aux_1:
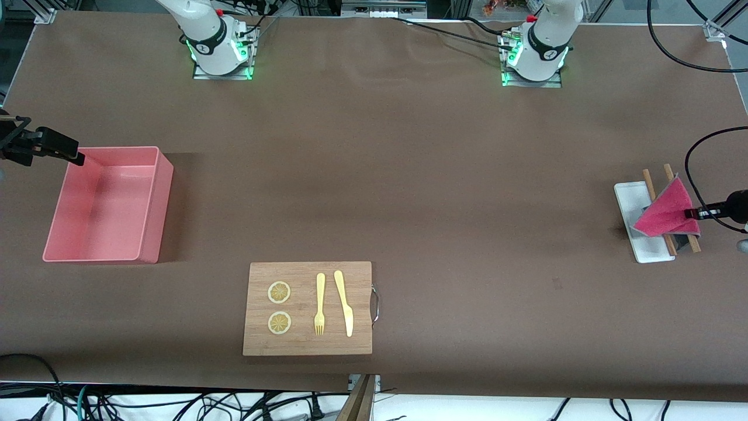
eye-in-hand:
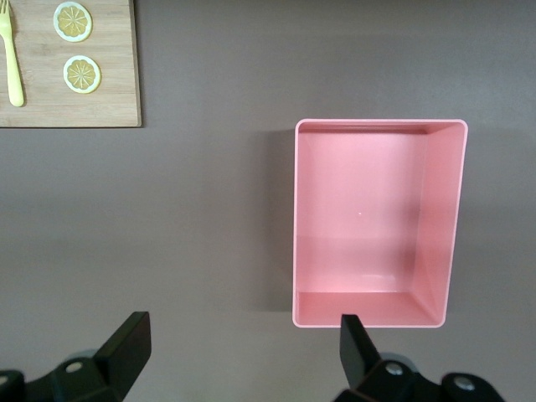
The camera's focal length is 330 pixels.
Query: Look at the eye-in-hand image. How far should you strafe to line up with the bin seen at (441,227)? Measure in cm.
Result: 28.1 cm to the right
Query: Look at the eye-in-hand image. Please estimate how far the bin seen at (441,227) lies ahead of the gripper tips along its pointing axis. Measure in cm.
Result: 33.6 cm
